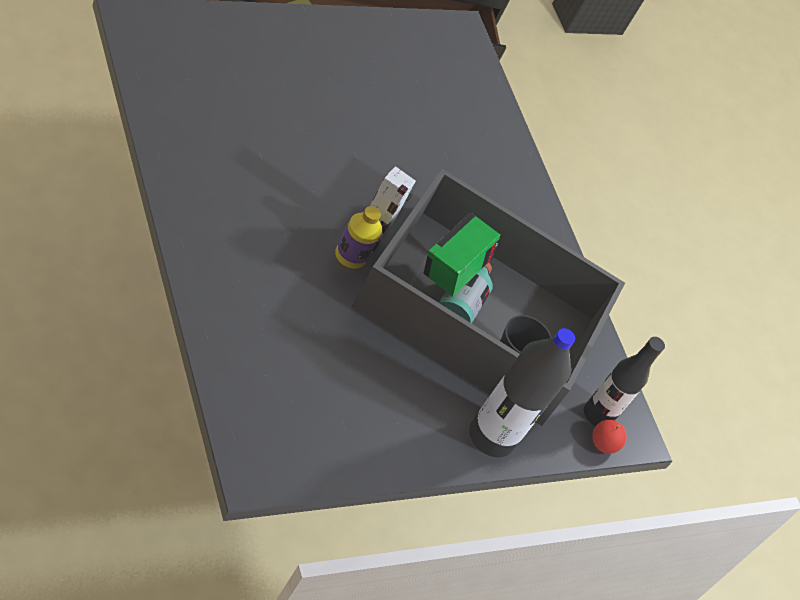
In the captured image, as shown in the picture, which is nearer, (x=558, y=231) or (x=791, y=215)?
(x=558, y=231)

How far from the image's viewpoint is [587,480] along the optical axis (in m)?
3.54

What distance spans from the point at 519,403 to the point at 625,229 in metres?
1.73

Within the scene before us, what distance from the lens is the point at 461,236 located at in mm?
2655

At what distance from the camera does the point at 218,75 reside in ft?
9.49

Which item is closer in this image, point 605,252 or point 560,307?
point 560,307

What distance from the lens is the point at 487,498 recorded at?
3.42 meters

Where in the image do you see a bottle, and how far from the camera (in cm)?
(359,238), 265.7 cm

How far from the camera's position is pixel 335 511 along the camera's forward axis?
3.26m

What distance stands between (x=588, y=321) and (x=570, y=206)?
127.6 cm

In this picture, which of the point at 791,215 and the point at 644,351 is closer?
the point at 644,351

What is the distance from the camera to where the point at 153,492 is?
3.14 meters

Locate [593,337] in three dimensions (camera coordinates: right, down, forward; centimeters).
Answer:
(34.4, 6.7, 265.6)

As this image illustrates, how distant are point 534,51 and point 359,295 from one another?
196.9cm

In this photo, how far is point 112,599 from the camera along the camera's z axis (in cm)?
296.8

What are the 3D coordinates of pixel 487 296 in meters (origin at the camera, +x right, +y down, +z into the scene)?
(0.160, -0.006, 2.729)

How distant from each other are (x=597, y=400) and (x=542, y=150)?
161.9 cm

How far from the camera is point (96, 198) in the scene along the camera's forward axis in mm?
3541
